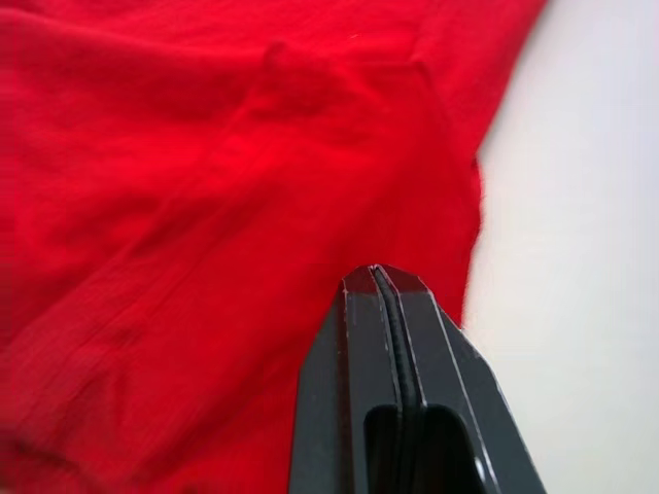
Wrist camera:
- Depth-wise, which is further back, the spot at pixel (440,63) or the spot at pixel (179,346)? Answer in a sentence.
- The farther one is the spot at pixel (440,63).
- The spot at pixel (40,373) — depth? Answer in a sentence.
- That's 8.7 centimeters.
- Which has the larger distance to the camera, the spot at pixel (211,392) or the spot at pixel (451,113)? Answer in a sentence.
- The spot at pixel (451,113) is deeper.
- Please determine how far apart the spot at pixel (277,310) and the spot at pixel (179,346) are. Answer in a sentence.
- My estimate is 2.3 centimeters.
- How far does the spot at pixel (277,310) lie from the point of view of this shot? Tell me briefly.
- Somewhere near 9.3 centimeters.
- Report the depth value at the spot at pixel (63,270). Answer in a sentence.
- Its depth is about 10.2 centimeters.
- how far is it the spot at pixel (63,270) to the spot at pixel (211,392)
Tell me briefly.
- roughly 5.3 centimeters
